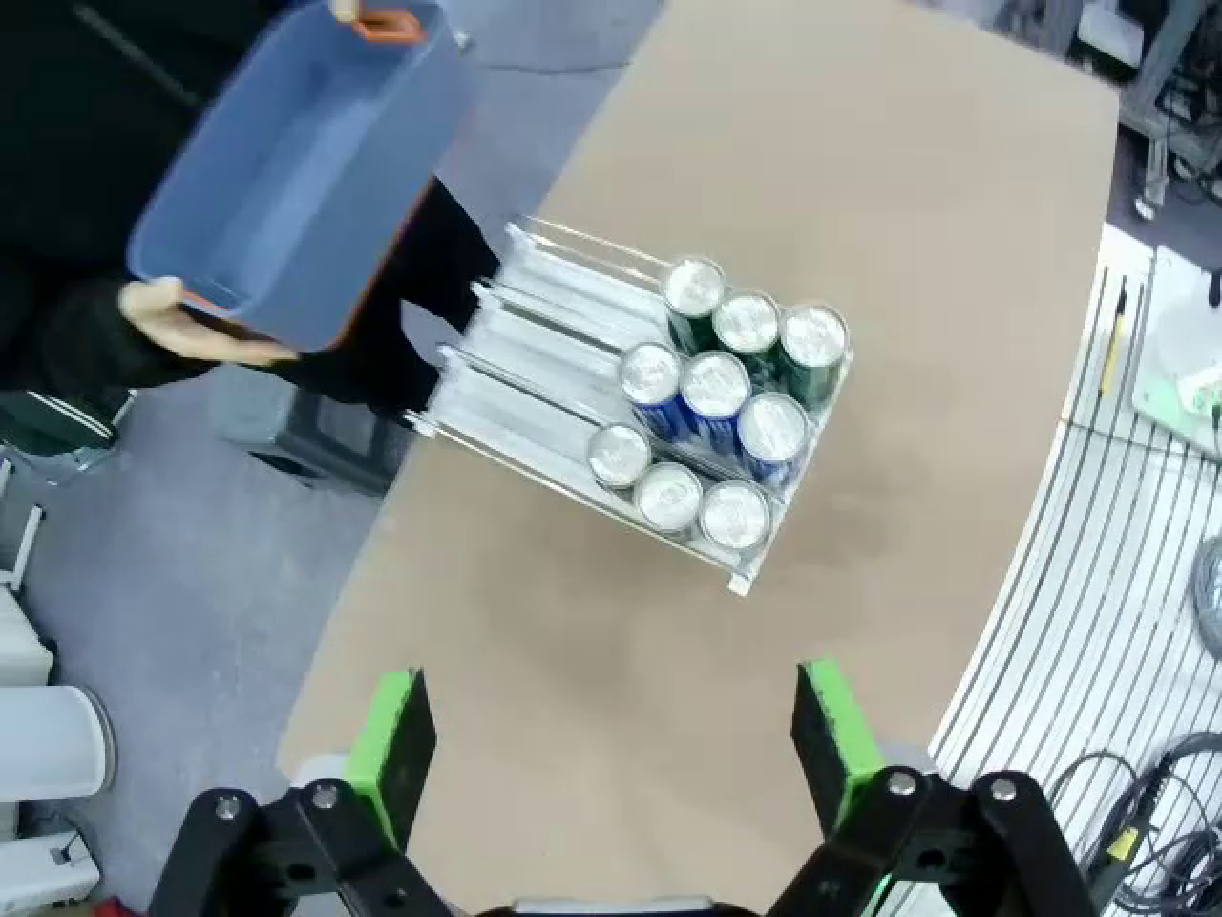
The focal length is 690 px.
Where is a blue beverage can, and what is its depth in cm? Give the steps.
Location: (652, 367)
Endpoints: (624, 395), (678, 389)
Size in pixels = sqrt((678 - 624)^2 + (395 - 389)^2) = 54 px
Actual size: about 4.1 cm
Distance from the camera = focal length * actual size / size in pixels = 690 * 4.1 / 54 = 52.4 cm
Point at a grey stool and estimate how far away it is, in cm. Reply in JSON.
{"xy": [312, 438], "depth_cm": 139.7}
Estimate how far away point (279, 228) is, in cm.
50.5
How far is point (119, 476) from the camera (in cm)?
194.7
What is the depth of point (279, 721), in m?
1.637
